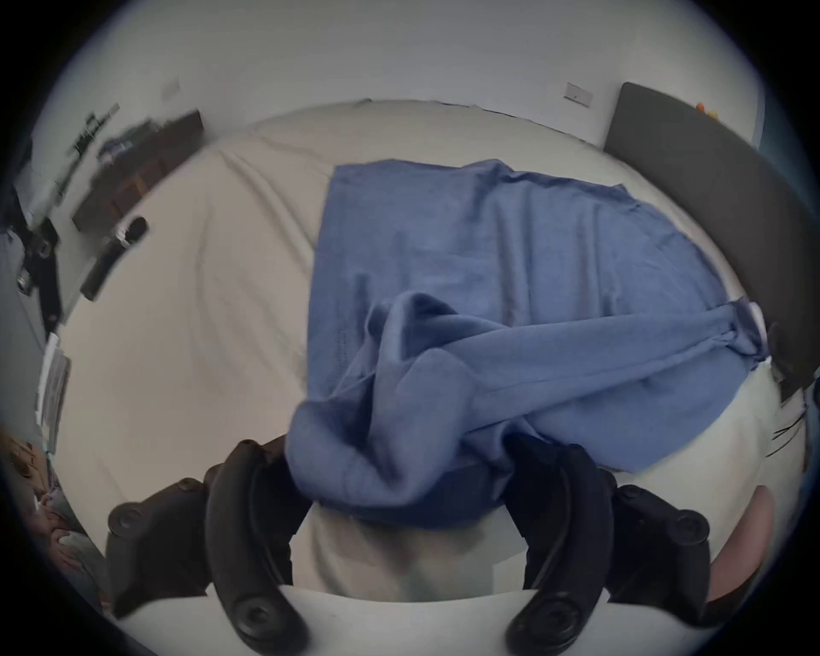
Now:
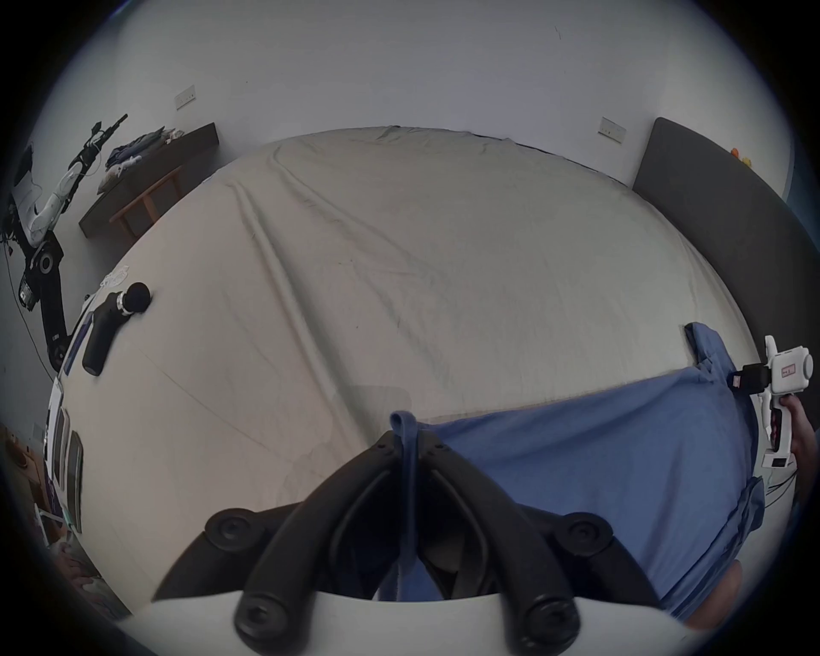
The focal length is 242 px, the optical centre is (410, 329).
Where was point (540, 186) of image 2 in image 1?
[493, 130]
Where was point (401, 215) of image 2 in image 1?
[358, 143]
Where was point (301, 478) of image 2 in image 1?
[241, 271]
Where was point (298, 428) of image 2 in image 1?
[250, 244]
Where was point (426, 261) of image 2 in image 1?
[371, 159]
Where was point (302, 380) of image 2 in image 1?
[261, 220]
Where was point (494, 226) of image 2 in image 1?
[437, 145]
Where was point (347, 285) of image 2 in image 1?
[307, 176]
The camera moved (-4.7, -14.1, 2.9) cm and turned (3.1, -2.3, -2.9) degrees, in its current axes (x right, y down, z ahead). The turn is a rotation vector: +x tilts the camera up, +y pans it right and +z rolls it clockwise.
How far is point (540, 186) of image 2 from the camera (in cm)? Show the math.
Match in image 1: (493, 130)
Lens distortion: too large to triangulate
Depth ≈ 45.8 cm
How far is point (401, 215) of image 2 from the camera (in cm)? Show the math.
Match in image 1: (358, 143)
Lens distortion: too large to triangulate
Depth ≈ 31.9 cm
